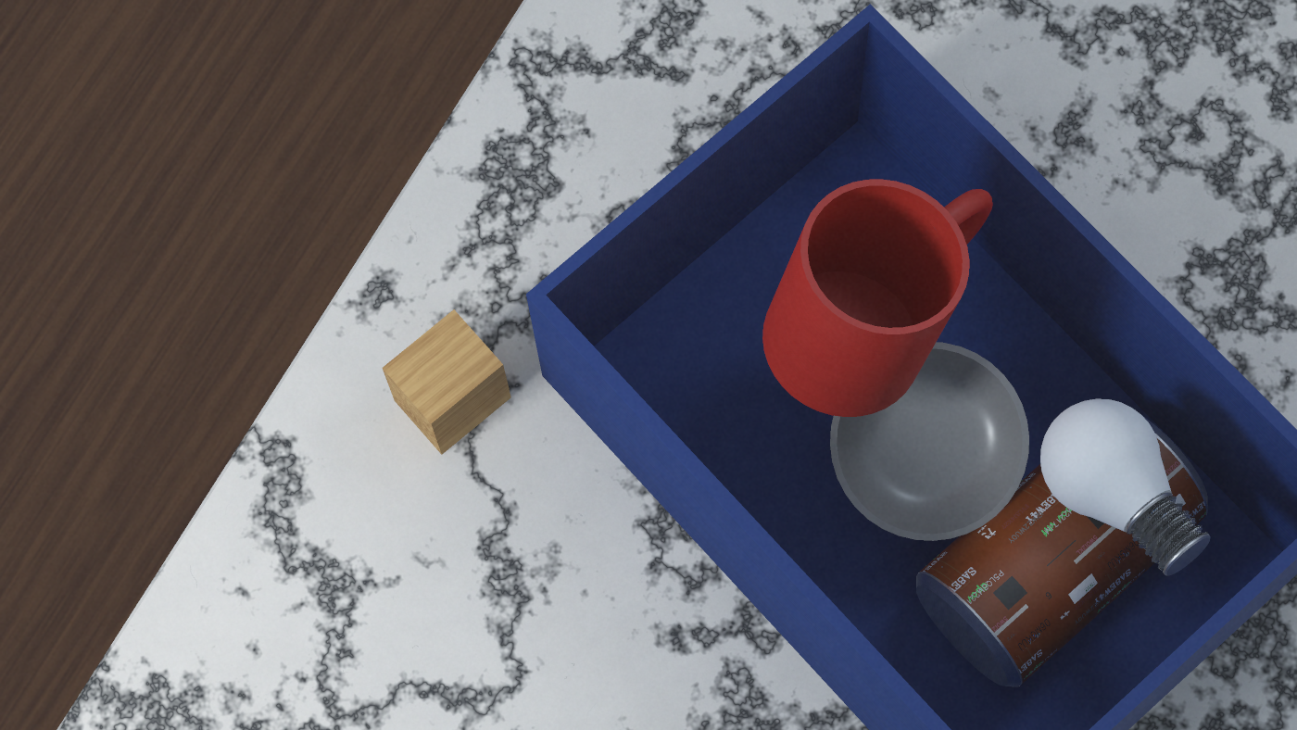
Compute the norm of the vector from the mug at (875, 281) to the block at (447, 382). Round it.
approx. 0.2 metres

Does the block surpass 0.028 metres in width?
yes

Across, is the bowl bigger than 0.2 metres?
no

